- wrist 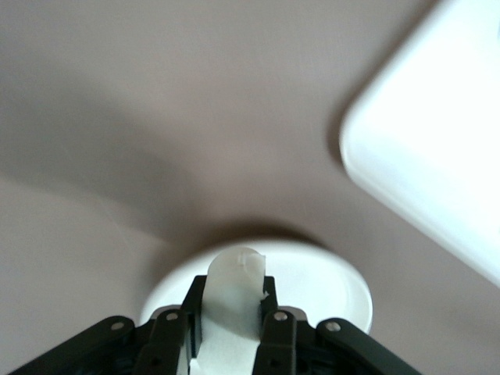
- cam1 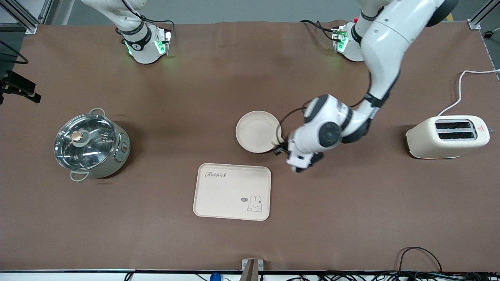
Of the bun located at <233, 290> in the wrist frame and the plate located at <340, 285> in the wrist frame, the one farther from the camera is the plate.
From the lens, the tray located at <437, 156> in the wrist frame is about 8.6 inches away.
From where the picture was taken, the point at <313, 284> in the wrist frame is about 10.1 inches away.
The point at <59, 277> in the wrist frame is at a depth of 9.5 inches.
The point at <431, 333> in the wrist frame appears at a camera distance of 12.8 inches.
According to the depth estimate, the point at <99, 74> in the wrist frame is 6.8 inches from the camera.
